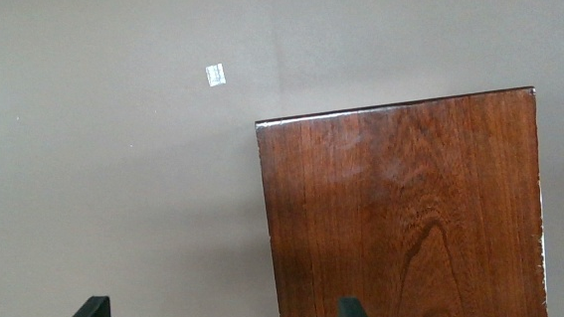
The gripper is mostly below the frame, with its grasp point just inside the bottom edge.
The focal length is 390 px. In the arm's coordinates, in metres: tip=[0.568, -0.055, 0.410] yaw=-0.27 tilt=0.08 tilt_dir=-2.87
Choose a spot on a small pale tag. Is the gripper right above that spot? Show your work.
Small pale tag: at (216, 76)
Where the gripper would land: (261, 167)
Error right in the image ≈ -0.064 m
Error up in the image ≈ 0.134 m
Image right, in the arm's axes = (cos(yaw), sin(yaw)) = (cos(-0.27), sin(-0.27)) = (0.964, -0.267)
Image up, in the arm's axes = (-sin(yaw), cos(yaw)) = (0.267, 0.964)
Move = error right · image right + error up · image up = -0.064 · (0.964, -0.267) + 0.134 · (0.267, 0.964) = (-0.026, 0.146) m
New position = tip + move = (0.568, -0.055) + (-0.026, 0.146) = (0.542, 0.091) m
Distance to move = √((-0.026)² + 0.146²) = 0.148 m
Lined up (within 0.02 m)? 0.148 ≥ 0.02, so no
